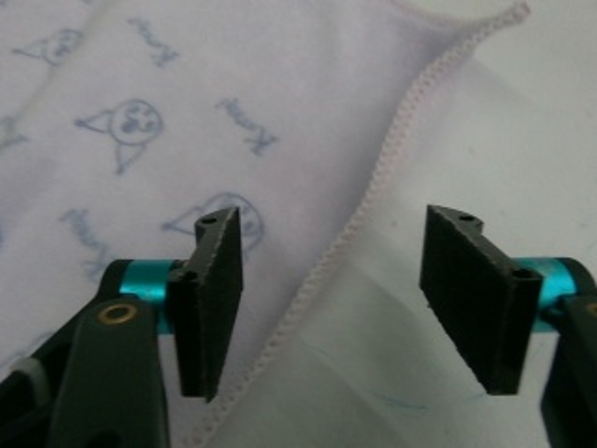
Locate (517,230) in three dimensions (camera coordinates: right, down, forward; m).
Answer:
(0.065, 0.002, 0.121)

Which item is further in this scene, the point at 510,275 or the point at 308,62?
the point at 308,62

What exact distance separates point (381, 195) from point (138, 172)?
0.252 feet

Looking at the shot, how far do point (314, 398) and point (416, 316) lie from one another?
0.114ft

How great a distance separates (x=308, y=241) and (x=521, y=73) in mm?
102

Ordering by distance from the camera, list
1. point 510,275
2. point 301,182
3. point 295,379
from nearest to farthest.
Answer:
point 510,275 < point 295,379 < point 301,182

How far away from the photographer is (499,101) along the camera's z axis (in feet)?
0.465

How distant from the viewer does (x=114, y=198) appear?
0.407ft

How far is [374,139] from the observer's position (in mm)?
134

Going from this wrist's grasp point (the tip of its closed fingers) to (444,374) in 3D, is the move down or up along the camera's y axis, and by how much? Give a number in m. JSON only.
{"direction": "down", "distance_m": 0.032}

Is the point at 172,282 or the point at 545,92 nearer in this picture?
the point at 172,282

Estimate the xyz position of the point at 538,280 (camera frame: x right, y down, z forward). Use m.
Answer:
(0.039, 0.009, 0.067)

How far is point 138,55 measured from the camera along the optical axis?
15.0cm

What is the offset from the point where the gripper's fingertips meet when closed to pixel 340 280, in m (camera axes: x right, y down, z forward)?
(0.005, 0.010, 0.001)

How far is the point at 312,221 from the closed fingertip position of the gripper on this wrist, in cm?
1.2

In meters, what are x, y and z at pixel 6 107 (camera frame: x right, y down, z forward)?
(-0.103, -0.041, 0.140)

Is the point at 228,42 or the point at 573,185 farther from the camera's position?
the point at 228,42

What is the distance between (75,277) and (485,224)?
0.395 feet

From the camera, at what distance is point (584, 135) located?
13.6 centimetres

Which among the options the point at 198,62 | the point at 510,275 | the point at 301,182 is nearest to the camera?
the point at 510,275

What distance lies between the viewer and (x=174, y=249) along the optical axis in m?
0.117

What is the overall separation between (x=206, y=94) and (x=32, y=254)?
0.075m

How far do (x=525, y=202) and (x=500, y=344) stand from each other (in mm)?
70

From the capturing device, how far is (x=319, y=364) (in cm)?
10.4

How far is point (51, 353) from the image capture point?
6.3 centimetres

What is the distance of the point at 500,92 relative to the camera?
0.470ft

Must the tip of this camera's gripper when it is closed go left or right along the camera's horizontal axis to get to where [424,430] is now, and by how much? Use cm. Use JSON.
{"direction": "right", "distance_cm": 2.4}
